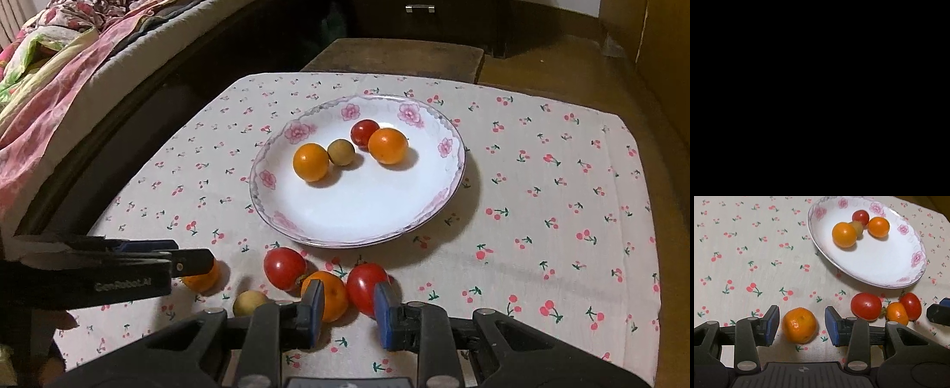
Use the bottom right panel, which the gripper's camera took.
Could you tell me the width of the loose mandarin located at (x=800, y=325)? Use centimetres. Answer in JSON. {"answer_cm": 3.4}
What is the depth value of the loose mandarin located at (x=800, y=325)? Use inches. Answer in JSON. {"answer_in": 6.6}
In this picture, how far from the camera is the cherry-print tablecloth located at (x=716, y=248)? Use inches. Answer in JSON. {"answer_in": 9.2}
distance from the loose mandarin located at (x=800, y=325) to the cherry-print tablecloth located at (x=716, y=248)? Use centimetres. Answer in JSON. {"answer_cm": 15.4}
